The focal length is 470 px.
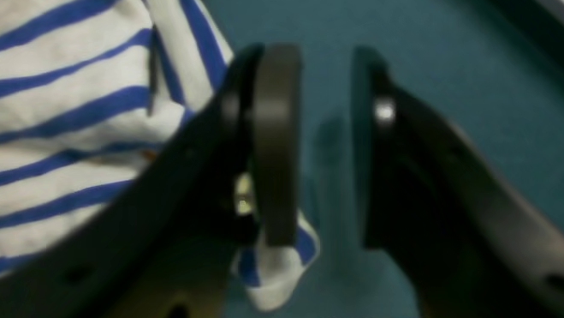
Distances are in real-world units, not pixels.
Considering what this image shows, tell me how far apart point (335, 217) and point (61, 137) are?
0.298ft

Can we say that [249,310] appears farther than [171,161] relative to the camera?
Yes

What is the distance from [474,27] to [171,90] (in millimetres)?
88

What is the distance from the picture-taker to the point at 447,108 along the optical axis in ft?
0.430

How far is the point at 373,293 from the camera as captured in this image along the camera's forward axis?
15.7cm

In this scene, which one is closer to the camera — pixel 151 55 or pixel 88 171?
pixel 151 55

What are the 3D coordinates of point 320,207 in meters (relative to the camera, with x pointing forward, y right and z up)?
(0.153, 0.013, -0.015)

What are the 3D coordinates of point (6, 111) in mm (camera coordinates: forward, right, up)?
(153, -85, 15)

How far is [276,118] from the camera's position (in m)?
0.086

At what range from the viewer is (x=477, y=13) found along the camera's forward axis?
12.0 cm

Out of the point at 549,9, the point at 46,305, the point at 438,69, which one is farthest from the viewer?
the point at 438,69

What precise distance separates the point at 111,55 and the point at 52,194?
61 millimetres

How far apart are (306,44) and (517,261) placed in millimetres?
95

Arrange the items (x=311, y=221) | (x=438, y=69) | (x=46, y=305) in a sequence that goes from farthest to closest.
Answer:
(x=311, y=221) → (x=438, y=69) → (x=46, y=305)

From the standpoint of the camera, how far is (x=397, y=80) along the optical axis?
5.23 inches

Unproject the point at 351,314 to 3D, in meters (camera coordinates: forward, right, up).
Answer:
(0.162, 0.024, -0.051)

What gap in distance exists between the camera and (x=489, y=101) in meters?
0.127

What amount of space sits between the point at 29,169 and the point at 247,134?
11.4 cm

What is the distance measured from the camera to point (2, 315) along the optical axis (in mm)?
55

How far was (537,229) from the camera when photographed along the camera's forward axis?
6.2 cm

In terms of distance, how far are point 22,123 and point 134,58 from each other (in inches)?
1.81

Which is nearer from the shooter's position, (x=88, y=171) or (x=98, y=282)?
(x=98, y=282)

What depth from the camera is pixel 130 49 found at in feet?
0.445
